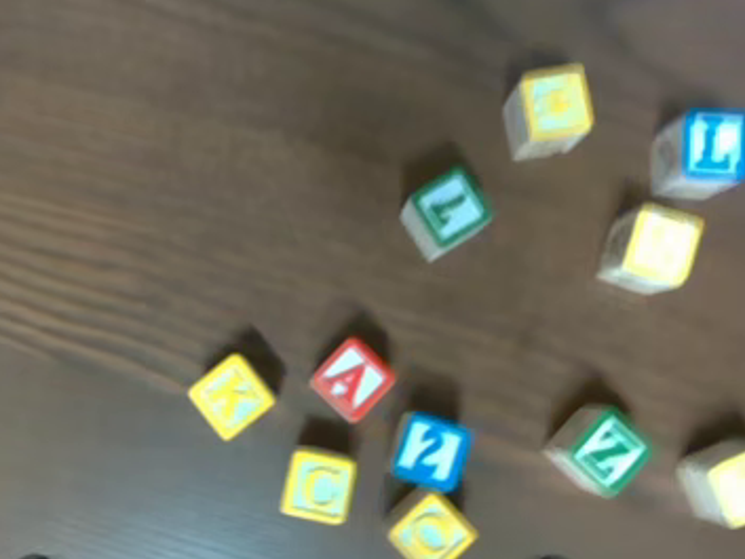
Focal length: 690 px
Could you tell me the width of the yellow cube at <231, 395>, in cm? No need to be exact. Say it as you would aloud. Answer: three centimetres
Could you tell me the width of the yellow block at <319, 482>, in cm? No need to be exact. Say it as you would aloud. Answer: three centimetres
what depth is the yellow cube at <231, 395> at
In cm, please. No need to be exact. Say it as you would aloud. Answer: thirty-two centimetres
What's the depth of the yellow block at <319, 482> in this frame, in cm? No need to be exact. Say it as you would aloud. Answer: thirty-two centimetres
